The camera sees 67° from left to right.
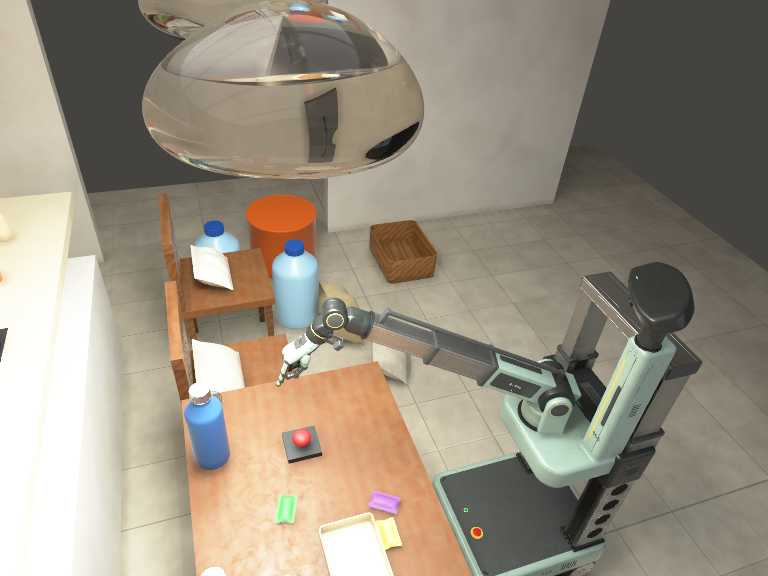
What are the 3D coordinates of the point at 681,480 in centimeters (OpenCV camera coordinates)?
(141.8, 91.7, 275.5)

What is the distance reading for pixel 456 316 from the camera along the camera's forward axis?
357.7 centimetres

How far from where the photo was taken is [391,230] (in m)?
4.073

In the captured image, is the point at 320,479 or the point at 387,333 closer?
the point at 387,333

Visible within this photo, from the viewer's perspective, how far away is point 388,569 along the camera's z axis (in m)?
1.582

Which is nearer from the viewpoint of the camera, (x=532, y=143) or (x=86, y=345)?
(x=86, y=345)

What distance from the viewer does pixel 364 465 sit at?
1857 mm

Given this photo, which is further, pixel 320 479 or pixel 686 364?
pixel 320 479

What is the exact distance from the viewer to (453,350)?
166.5 centimetres

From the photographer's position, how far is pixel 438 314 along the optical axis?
3581 mm

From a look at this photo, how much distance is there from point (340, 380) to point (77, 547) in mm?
960

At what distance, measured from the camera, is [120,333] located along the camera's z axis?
10.765 ft

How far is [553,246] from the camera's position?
13.953 ft

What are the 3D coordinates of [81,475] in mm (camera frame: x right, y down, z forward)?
(-994, 616, 1900)

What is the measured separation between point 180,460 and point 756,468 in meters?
2.773

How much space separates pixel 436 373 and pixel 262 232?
1.357 m

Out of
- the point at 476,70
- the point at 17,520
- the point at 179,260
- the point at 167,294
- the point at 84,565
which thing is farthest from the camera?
the point at 476,70

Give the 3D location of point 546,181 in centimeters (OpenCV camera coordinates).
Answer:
(128.8, -84.4, 458.2)

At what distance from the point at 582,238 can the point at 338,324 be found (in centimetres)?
326.4

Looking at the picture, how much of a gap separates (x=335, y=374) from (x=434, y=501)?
23.85 inches

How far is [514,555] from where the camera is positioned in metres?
2.151

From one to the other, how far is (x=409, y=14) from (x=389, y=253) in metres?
1.512

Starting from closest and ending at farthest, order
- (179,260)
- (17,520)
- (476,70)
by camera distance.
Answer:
(17,520), (179,260), (476,70)
